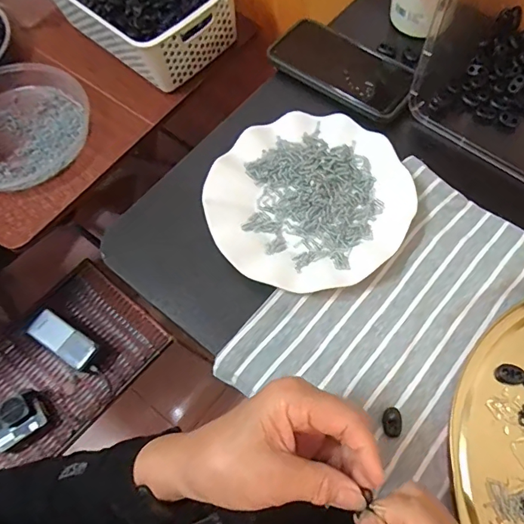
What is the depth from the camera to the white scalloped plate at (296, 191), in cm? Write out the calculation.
Edges: (202, 202), (417, 202)
Actual size parallel to the image plane: about 20.1 cm
Size in pixels = 417 - 202 = 215 px
Focal length: about 440 px
Distance = focal length * actual size / size in pixels = 440 * 20.1 / 215 = 41.1 cm
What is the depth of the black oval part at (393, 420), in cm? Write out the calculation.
Edges: (391, 406), (391, 438)
Actual size parallel to the image plane: about 2.5 cm
Size in pixels = 438 - 406 = 32 px
Distance = focal length * actual size / size in pixels = 440 * 2.5 / 32 = 34.4 cm
